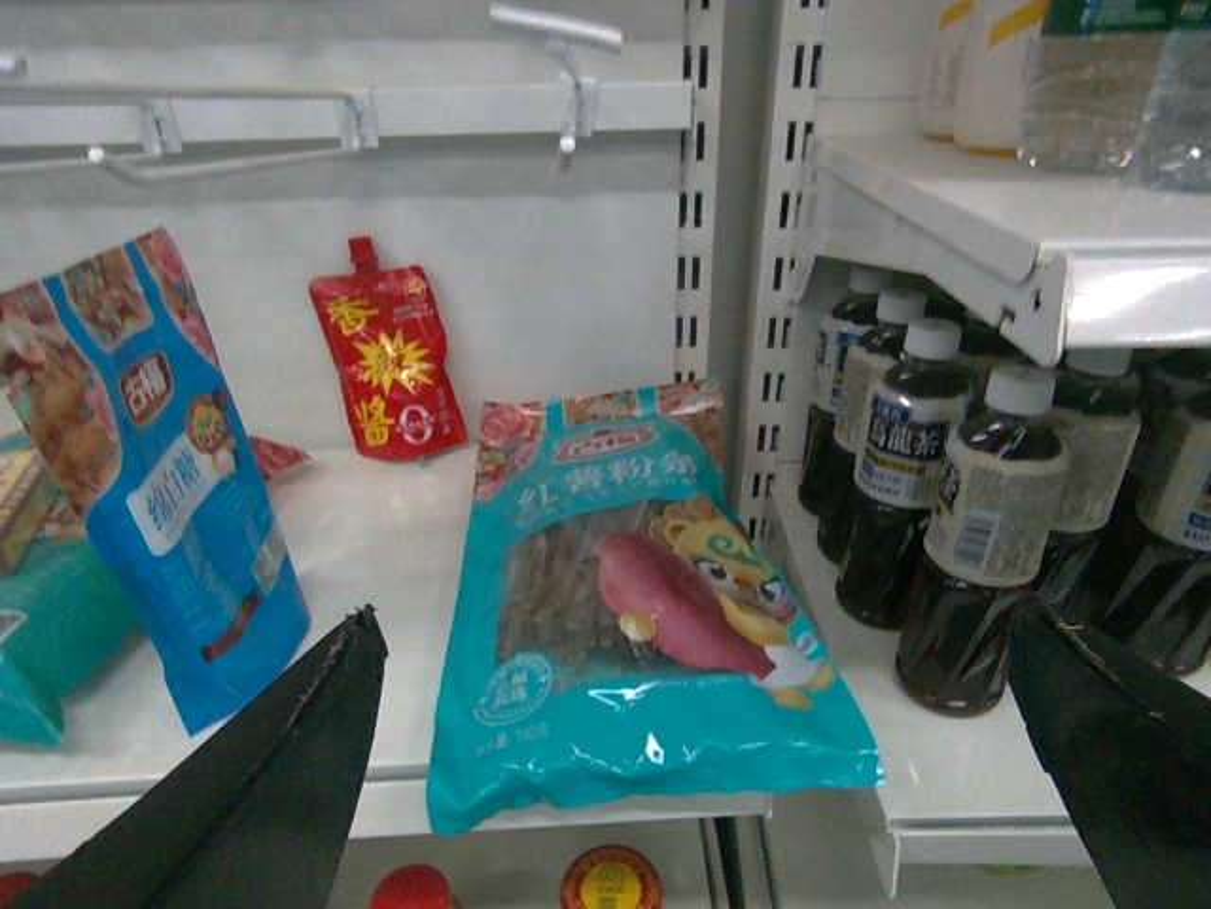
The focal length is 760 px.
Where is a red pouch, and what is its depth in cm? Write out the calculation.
Position in the image: (388, 362)
Opposite edges: (356, 239), (420, 457)
Apparent size = √((420 − 356)² + (457 − 239)²) = 227 px
Actual size ≈ 17.3 cm
Distance = focal length × actual size / apparent size = 760 × 17.3 / 227 = 57.9 cm
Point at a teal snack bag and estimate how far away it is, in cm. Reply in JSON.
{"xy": [644, 606], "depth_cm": 39.4}
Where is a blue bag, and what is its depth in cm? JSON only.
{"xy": [161, 457], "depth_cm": 34.8}
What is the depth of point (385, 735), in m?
0.378
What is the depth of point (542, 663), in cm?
37.8
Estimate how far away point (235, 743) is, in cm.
7.4
